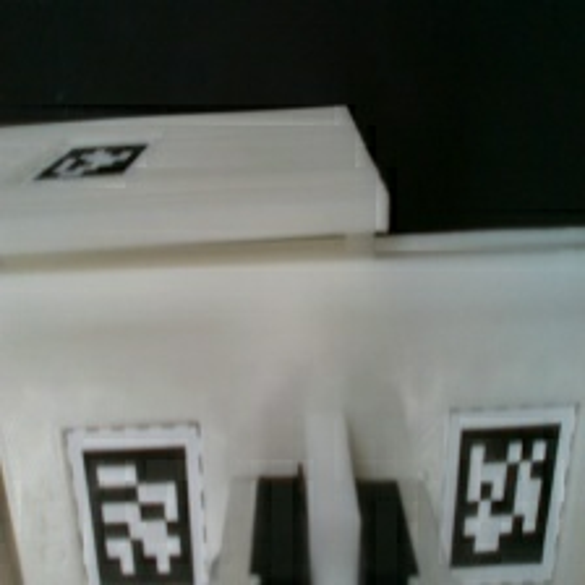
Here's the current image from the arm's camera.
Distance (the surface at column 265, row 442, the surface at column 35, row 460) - 0.059 m
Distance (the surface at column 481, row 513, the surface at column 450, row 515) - 0.009 m
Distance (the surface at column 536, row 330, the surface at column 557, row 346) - 0.006 m
